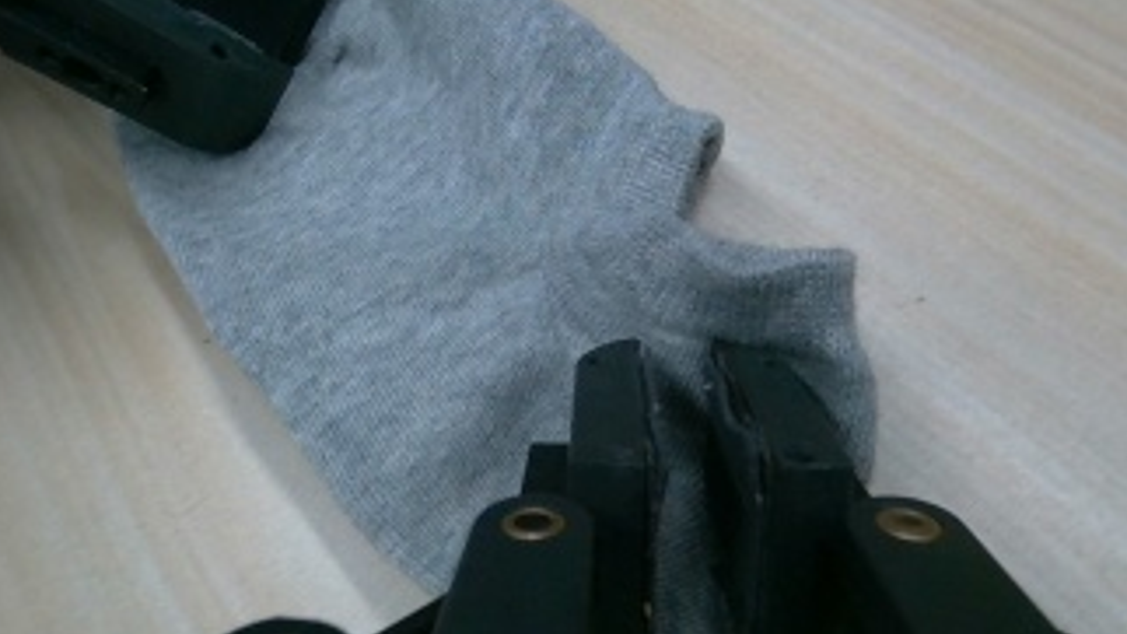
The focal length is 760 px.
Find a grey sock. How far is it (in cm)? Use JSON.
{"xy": [442, 236], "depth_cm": 12.6}
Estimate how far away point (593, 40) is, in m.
0.12
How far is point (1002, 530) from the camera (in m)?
0.11
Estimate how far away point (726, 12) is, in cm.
15.6
